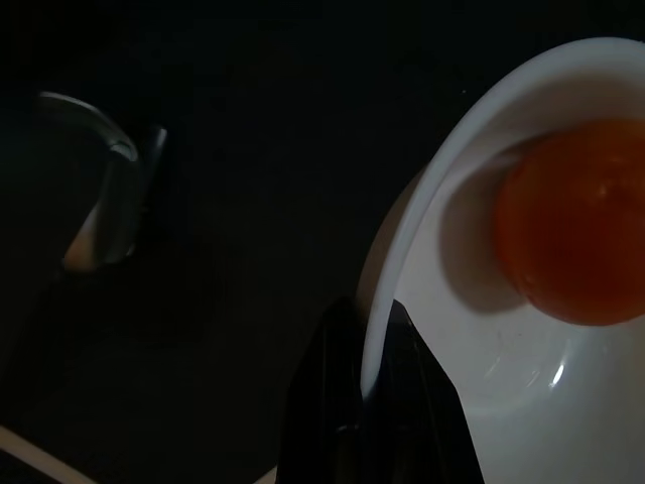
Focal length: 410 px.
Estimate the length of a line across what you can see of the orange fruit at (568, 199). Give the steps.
True size ≈ 5.6 cm
Opposite edges: (568, 131), (568, 322)
Size in pixels = 322 - 131 = 191 px
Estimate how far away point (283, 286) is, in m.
0.340
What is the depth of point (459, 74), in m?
0.327
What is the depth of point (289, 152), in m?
0.326
